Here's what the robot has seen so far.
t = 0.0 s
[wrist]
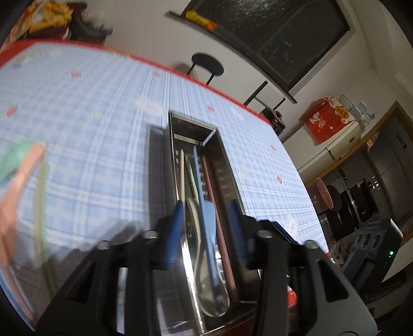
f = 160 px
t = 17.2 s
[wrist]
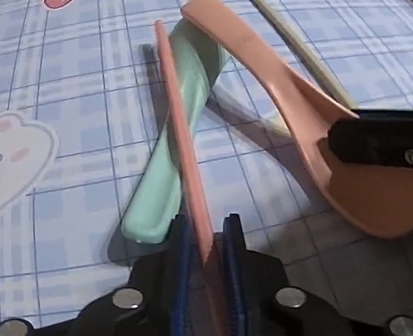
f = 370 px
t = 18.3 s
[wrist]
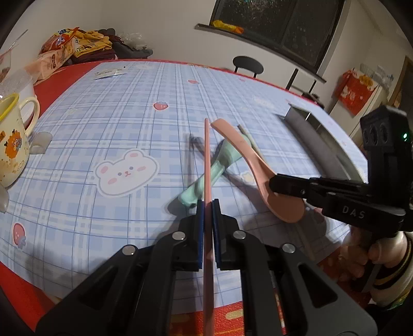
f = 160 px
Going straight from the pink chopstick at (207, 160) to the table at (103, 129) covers 146 millimeters.
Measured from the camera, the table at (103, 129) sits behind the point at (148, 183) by 31 millimeters.
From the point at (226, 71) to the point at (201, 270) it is 614 millimeters.
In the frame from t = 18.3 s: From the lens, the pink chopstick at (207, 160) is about 150 millimeters away.
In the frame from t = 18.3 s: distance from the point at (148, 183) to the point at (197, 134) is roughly 101 millimeters
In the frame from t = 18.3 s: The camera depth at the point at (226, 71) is 526 millimeters.
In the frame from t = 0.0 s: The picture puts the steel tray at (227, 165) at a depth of 233 millimeters.
